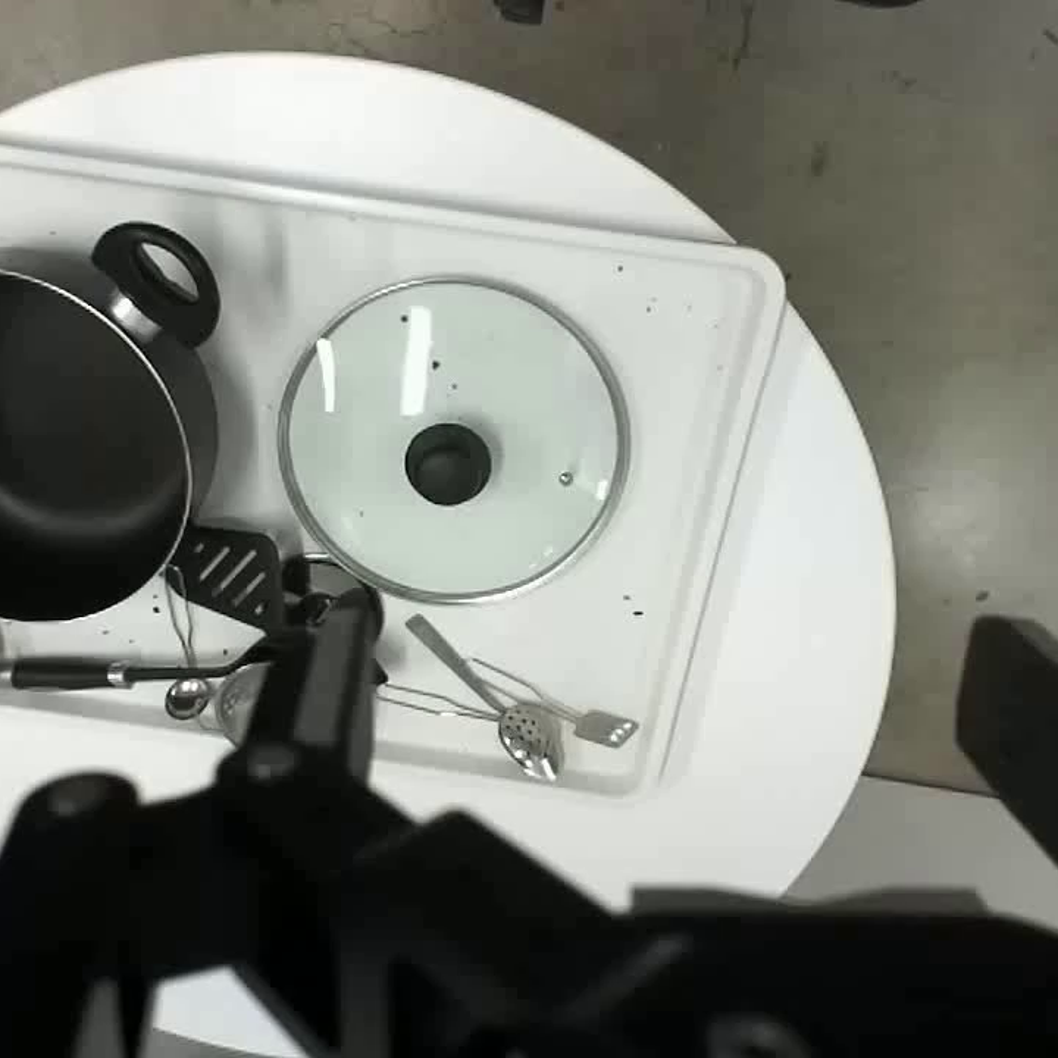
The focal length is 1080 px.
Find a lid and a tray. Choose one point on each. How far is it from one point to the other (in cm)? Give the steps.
Lid: at (459, 353), depth ≈ 74.2 cm
Tray: at (694, 397), depth ≈ 73.4 cm
Gap in the image plane ≈ 16.3 cm
Depth gap = 74.2 − 73.4 = 0.8 cm
Total distance = √(gap in the image plane² + depth gap²) = √(16.3² + 0.8²) = 16.3 cm
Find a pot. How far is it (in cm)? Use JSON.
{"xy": [18, 443], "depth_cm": 80.9}
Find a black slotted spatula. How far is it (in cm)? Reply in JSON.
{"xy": [227, 578], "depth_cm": 81.4}
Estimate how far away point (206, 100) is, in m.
0.68
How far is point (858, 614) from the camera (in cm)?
79.4
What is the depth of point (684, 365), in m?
0.73
